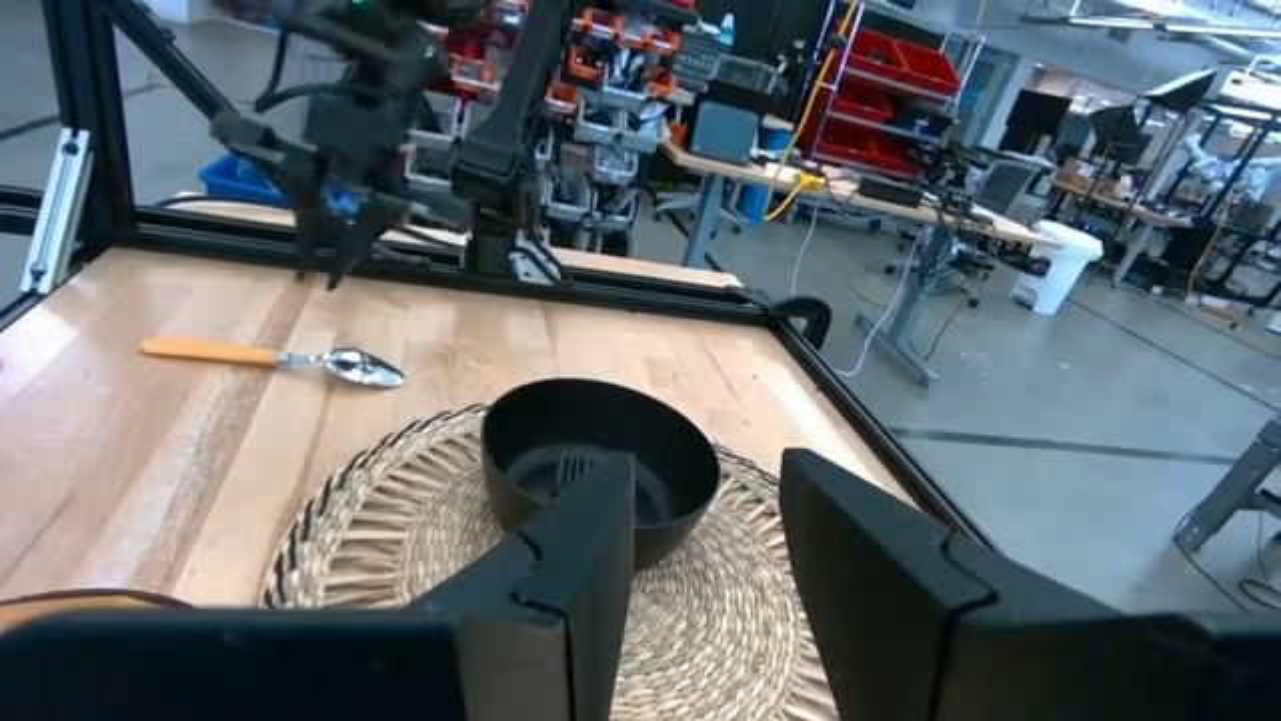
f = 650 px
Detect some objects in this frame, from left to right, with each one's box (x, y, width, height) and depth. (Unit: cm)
- wooden desk: [0, 250, 905, 355], 39.3 cm
- spoon with wooden handle: [142, 336, 262, 53], 54.1 cm
- round woven placemat: [262, 407, 575, 314], 39.0 cm
- black bowl: [480, 379, 241, 190], 48.3 cm
- wooden desk: [663, 140, 394, 106], 255.5 cm
- red plastic bin: [831, 80, 64, 44], 477.1 cm
- red plastic bin: [847, 30, 60, 50], 469.4 cm
- red plastic bin: [899, 42, 62, 54], 473.2 cm

